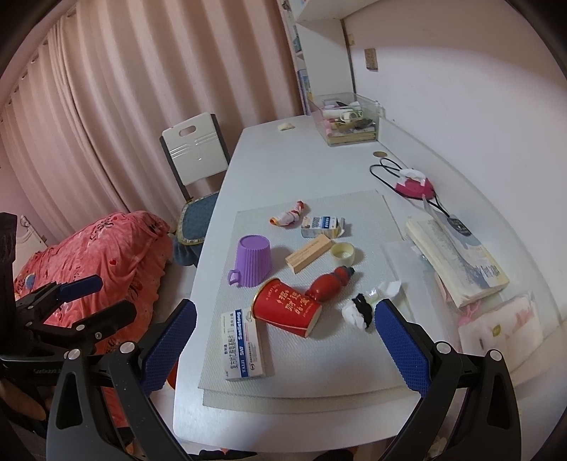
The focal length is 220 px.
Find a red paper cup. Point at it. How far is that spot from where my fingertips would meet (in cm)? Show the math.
Where the fingertips would meet: pixel (283, 301), depth: about 12.9 cm
Red paper cup: pixel (280, 306), depth: about 27.3 cm
Forward = object depth - fingertip depth = 27.3 - 12.9 = 14.4 cm
Right of the fingertips: about -0.3 cm
Down from the fingertips: about 4.8 cm
Straight-line distance = sqrt(forward^2 + right^2 + down^2) = sqrt(14.4^2 + (-0.3)^2 + 4.8^2) = 15.2 cm
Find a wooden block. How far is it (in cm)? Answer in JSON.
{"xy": [306, 255], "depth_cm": 38.1}
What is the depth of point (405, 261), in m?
0.335
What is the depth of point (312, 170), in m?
0.627
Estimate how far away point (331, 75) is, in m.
0.745
